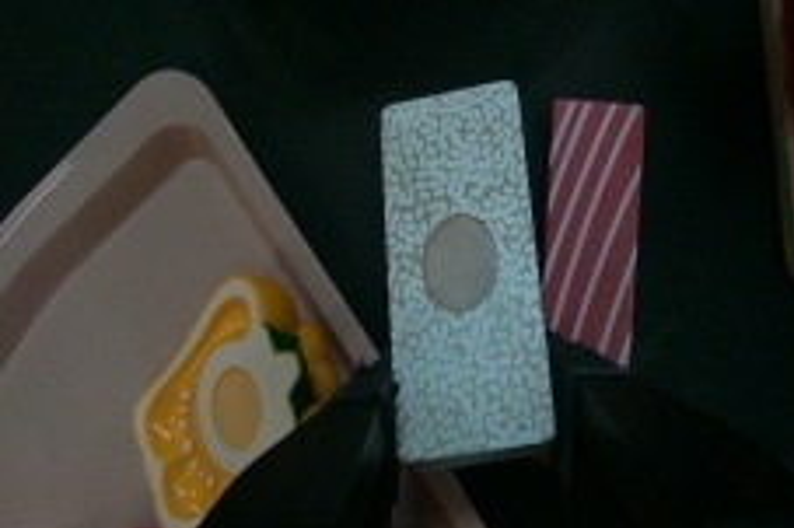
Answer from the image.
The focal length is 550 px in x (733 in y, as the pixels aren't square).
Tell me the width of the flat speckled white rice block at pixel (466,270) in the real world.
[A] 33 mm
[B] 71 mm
[A]
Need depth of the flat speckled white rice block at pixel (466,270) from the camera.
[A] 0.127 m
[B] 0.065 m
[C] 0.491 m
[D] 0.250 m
[A]
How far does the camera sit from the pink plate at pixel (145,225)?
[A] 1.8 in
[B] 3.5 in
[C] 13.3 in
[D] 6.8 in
[D]
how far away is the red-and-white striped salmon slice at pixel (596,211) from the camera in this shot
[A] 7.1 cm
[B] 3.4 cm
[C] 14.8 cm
[C]
